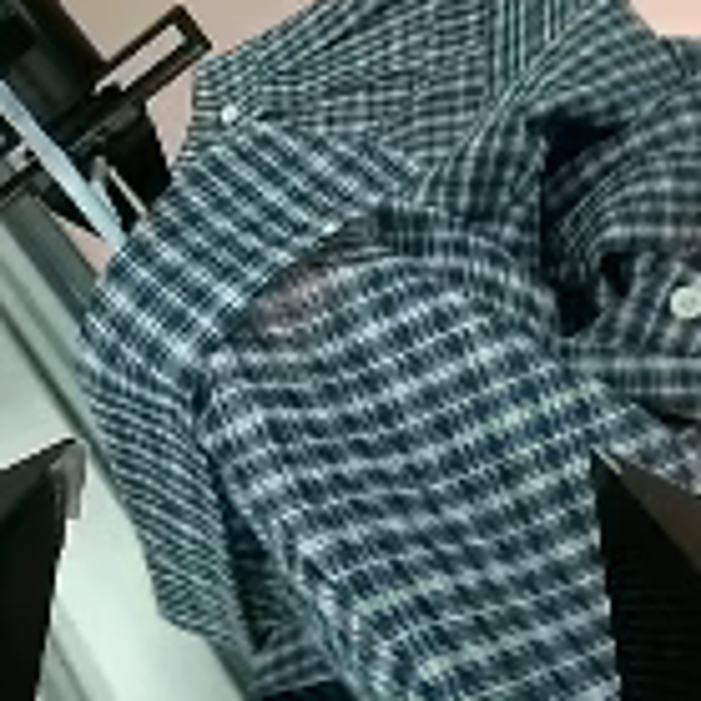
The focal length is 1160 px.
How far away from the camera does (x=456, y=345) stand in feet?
1.266

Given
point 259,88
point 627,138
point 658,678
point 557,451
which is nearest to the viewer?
point 658,678

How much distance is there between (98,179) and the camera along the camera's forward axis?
0.476 m

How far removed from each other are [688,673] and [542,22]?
1.851 ft

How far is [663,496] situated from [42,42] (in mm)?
400

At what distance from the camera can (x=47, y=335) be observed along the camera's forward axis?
2.618 ft

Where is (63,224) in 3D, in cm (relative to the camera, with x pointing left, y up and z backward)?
(20.8, 9.1, -83.4)

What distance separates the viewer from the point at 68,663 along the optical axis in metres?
0.681

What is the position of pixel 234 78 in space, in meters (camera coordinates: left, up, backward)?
(0.078, 0.184, -0.779)

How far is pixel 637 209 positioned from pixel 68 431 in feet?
1.354

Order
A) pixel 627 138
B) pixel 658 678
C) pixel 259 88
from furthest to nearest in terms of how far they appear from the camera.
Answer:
pixel 259 88
pixel 627 138
pixel 658 678

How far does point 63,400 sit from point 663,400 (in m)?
0.459

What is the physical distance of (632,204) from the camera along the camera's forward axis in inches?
20.13

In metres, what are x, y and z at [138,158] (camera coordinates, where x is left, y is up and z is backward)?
(0.091, 0.083, -0.497)

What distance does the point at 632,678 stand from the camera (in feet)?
0.494

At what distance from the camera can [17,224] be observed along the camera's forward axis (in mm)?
858

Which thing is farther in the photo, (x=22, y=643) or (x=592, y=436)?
(x=592, y=436)

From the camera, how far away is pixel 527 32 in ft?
2.137

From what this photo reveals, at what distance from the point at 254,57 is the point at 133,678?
407 millimetres

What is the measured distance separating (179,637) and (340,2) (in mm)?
414

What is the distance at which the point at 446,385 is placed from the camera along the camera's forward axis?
383 millimetres

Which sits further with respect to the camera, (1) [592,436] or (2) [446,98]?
(2) [446,98]
